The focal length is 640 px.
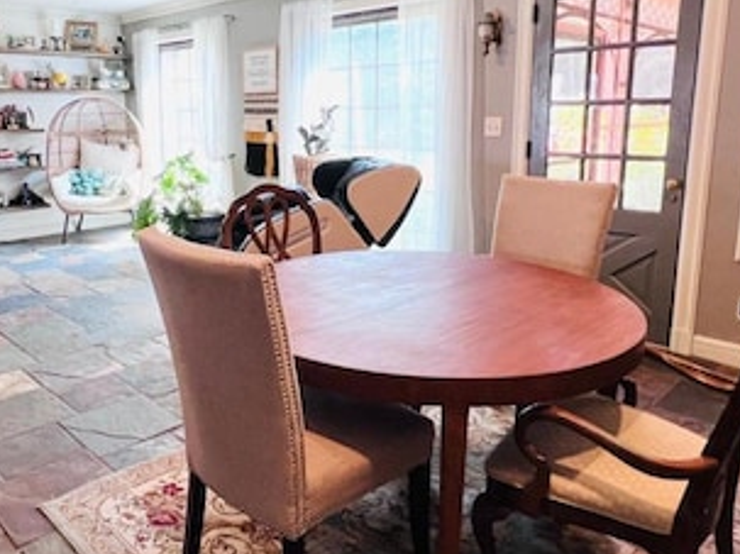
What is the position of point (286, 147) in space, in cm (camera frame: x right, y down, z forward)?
(-71, -107, 509)

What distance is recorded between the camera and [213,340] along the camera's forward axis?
1.33 m

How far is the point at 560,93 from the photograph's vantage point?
3.58m

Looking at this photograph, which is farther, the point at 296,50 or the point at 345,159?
the point at 296,50

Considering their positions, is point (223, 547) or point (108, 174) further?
point (108, 174)

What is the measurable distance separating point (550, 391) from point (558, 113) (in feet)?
8.37

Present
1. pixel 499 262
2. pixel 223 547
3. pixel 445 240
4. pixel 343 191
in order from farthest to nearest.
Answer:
pixel 445 240, pixel 343 191, pixel 499 262, pixel 223 547

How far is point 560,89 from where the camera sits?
3.57 metres

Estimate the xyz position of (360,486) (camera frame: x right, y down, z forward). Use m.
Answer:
(-0.04, 0.48, 1.53)

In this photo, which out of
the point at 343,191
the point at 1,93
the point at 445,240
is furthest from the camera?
the point at 1,93

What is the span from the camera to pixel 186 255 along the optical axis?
1247 mm

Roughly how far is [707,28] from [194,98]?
14.5 ft

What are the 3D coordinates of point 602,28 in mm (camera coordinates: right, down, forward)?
(1177, -1309, 3373)

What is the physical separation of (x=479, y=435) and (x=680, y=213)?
1.62 m

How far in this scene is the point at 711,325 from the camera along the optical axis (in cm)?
336

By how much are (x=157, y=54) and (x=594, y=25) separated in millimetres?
4429

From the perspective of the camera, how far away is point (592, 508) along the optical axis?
1.51 metres

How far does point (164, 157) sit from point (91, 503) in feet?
16.3

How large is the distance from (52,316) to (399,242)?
2.33 metres

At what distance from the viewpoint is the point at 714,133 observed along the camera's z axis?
3.14 m

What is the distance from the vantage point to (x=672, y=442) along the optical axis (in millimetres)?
1666

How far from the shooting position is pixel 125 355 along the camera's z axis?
323cm

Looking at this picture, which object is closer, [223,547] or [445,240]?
[223,547]
